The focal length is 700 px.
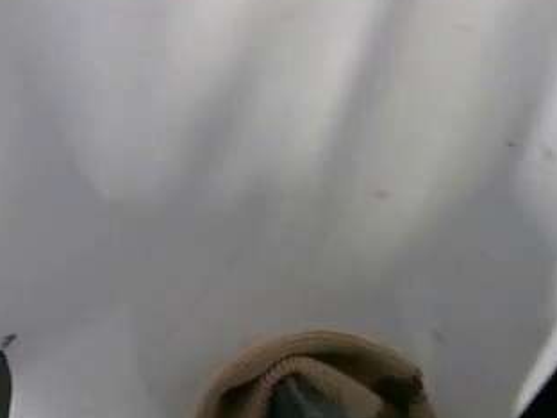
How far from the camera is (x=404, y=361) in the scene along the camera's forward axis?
7.50 inches

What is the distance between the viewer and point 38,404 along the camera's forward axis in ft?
0.481

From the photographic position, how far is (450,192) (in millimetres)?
196

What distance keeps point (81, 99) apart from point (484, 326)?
13.7 cm

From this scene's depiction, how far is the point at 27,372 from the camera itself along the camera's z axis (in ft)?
0.472

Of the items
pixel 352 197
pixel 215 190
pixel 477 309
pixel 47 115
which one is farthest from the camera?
pixel 477 309

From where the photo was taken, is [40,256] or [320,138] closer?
[40,256]

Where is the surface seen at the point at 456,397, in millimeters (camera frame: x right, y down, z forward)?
(53, 57, 216)

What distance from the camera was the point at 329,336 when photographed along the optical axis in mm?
180

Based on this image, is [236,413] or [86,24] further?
[236,413]

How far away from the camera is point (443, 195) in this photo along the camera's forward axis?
195 mm

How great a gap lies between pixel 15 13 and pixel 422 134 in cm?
10.3

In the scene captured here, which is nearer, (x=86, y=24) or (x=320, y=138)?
(x=86, y=24)

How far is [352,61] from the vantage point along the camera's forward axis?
6.72 inches

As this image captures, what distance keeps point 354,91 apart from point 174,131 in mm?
46

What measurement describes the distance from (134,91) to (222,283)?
49mm

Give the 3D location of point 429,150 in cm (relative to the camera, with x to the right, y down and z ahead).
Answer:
(3.7, -1.4, 18.8)

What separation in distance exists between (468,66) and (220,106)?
0.069 meters

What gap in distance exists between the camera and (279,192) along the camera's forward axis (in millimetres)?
168

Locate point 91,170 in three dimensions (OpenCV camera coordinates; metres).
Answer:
(-0.039, -0.008, 0.143)

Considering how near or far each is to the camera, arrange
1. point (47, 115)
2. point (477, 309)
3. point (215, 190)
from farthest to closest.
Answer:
point (477, 309) > point (215, 190) > point (47, 115)

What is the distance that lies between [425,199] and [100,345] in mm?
93

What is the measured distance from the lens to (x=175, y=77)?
14.9cm
